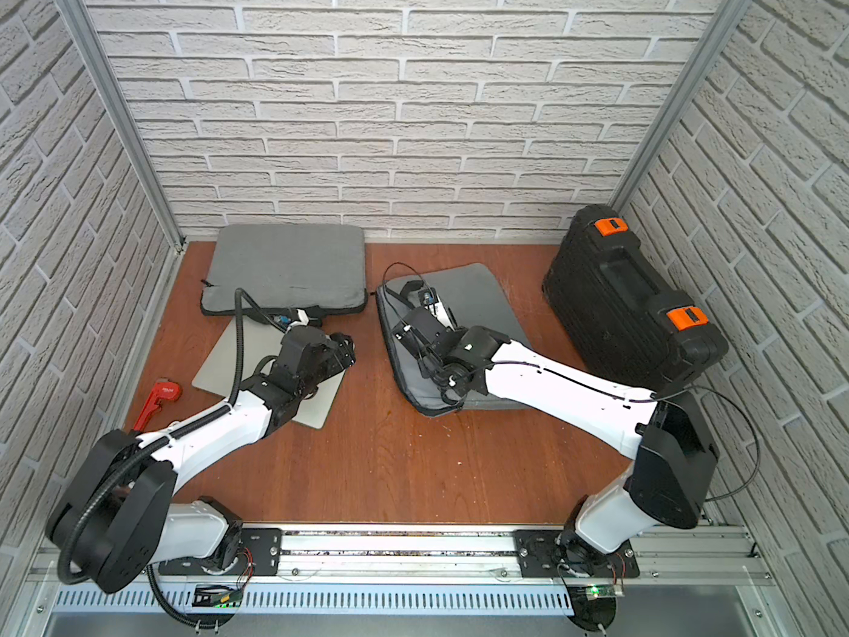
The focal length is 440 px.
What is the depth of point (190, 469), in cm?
48.7
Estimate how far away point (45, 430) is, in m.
0.762
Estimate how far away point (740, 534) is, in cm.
79.6
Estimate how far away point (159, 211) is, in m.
1.151
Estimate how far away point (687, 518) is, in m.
0.445
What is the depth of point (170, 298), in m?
1.120
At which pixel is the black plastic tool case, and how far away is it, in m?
(620, 317), 0.848 m
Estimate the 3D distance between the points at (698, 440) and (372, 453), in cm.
55.4
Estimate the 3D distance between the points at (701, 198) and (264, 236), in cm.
101.4
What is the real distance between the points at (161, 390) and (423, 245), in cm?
74.8
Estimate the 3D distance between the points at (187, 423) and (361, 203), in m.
0.793
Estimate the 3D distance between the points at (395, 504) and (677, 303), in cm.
60.9
